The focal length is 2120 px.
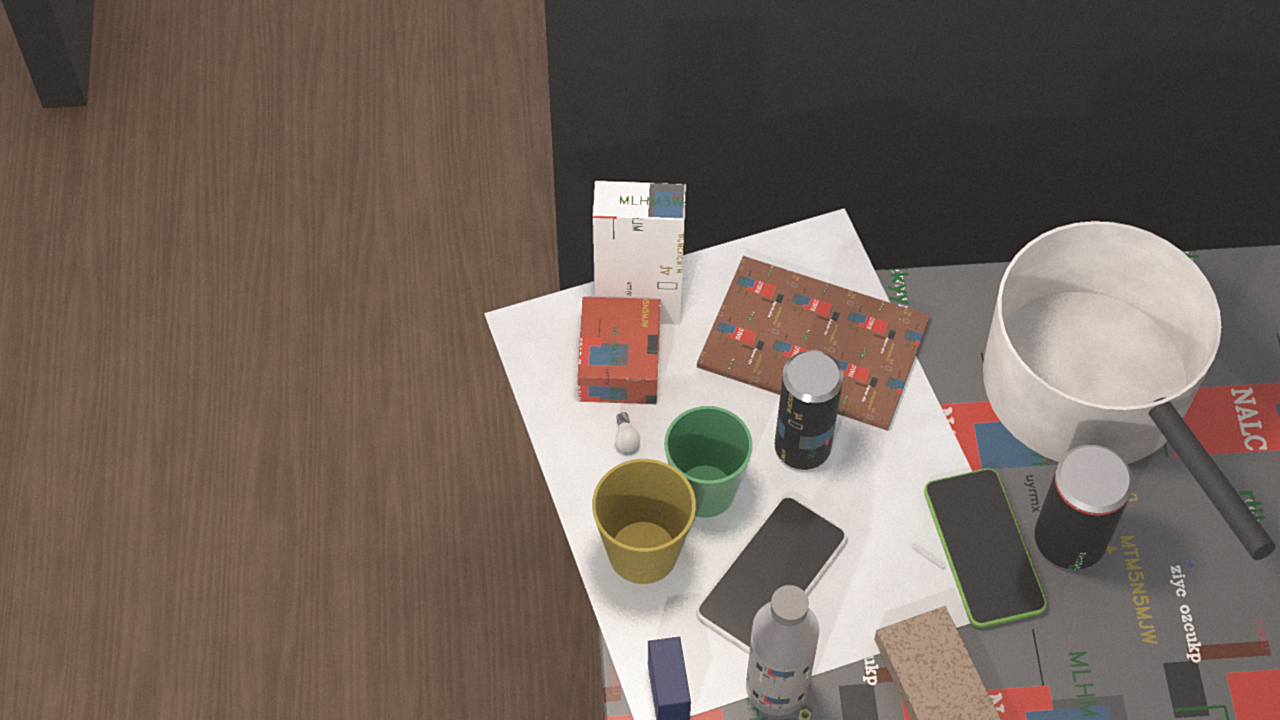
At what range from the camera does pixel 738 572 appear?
1.889 meters

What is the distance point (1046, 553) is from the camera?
1.895 meters

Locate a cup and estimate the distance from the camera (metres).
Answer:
[643, 518], 1.914 metres

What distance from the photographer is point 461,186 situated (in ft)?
10.615

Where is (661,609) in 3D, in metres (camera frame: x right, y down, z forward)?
(0.019, 0.221, 1.879)

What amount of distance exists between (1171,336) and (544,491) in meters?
1.164

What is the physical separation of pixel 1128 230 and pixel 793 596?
0.521m

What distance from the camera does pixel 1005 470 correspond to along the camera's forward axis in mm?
1953

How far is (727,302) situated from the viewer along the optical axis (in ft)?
6.673

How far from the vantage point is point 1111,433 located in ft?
6.214

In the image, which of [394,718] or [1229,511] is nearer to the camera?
[1229,511]

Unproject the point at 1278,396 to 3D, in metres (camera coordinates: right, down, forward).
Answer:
(0.601, 0.034, 1.995)

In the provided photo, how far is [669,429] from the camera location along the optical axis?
1.870m

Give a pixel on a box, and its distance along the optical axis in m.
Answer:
(619, 350), 1.962 m

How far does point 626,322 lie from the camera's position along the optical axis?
1977 millimetres

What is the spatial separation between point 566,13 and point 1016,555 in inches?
29.53

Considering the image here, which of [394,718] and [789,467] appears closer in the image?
[789,467]

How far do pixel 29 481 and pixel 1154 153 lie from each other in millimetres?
1593
